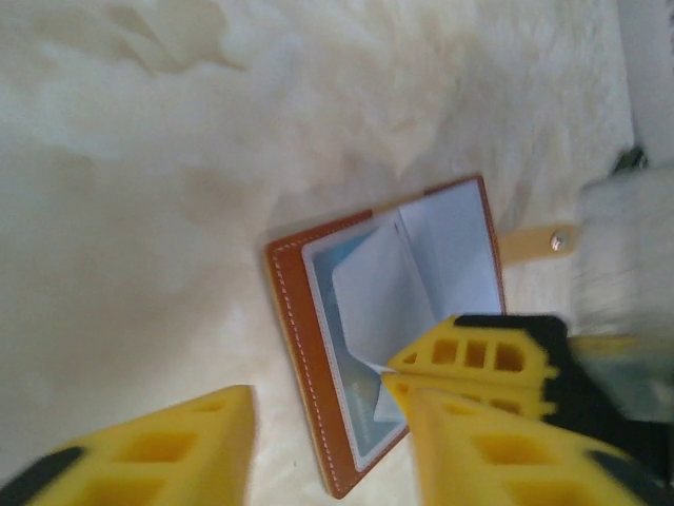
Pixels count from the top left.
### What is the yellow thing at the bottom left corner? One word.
Gripper

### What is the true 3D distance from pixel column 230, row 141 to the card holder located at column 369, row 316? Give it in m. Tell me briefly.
They're about 0.088 meters apart.

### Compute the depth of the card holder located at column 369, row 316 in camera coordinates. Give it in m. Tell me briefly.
The camera is 0.173 meters from the card holder located at column 369, row 316.

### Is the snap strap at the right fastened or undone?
Undone, sticking out

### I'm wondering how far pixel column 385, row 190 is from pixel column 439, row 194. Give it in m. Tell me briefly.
They're about 0.035 meters apart.

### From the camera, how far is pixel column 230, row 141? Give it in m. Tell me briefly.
Looks like 0.142 meters.

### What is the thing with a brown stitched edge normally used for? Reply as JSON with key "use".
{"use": "holding cards or papers"}

